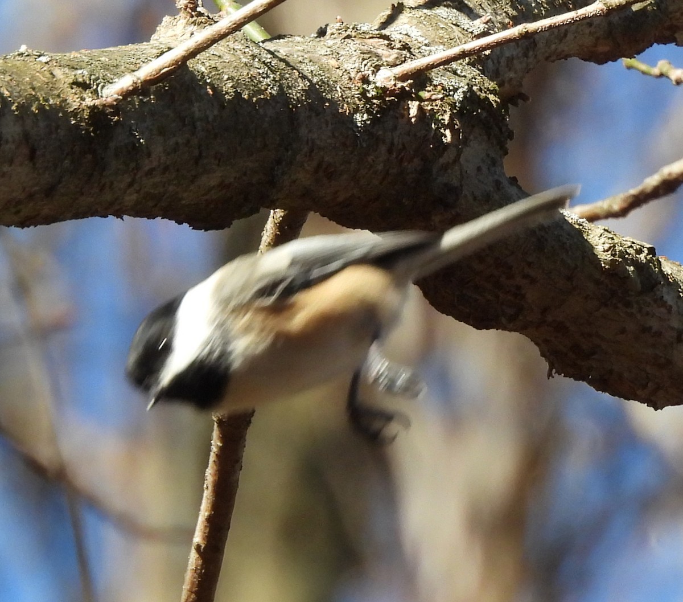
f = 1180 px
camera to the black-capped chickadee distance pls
About 29.4 cm.

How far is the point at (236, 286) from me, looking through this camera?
30.0 cm from the camera.

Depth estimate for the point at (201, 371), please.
Roughly 28.1 cm.

